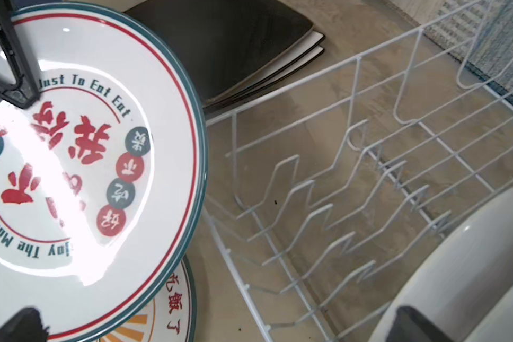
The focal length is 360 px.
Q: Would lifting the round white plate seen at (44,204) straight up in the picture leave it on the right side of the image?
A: no
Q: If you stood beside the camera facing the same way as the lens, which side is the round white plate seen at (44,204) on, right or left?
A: left
